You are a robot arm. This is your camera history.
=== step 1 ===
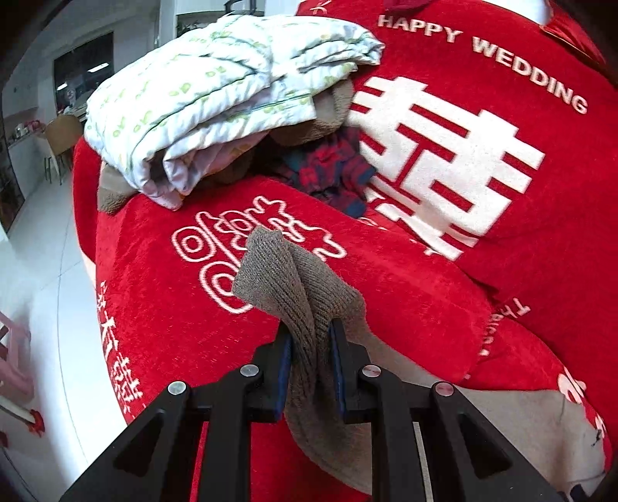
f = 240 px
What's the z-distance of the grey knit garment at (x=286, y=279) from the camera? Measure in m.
Close to 0.105 m.

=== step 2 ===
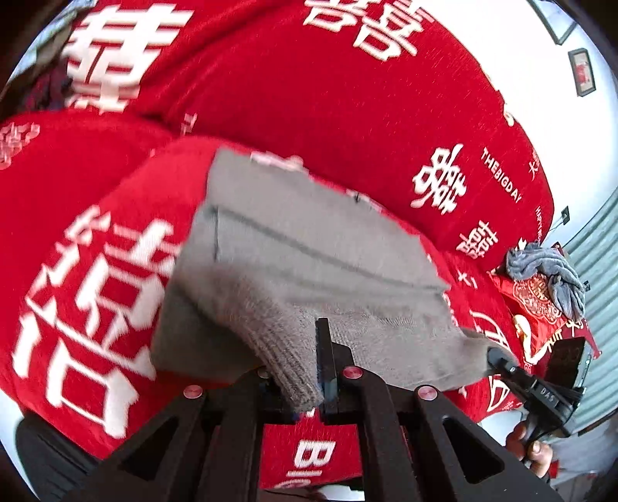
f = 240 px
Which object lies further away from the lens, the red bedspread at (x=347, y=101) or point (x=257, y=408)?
My answer is the red bedspread at (x=347, y=101).

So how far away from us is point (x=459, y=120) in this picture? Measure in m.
Maybe 0.429 m.

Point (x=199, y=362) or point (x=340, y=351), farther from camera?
My answer is point (x=199, y=362).

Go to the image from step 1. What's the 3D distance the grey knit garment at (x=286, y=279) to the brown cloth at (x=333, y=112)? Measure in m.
0.355 m or so.

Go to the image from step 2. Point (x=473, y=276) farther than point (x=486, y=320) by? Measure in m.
0.145 m farther.

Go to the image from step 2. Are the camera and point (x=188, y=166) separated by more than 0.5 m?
No.

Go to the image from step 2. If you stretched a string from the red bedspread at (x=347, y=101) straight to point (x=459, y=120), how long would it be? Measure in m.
About 0.309 m.

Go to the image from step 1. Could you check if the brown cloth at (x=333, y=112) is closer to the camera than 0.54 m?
Yes.

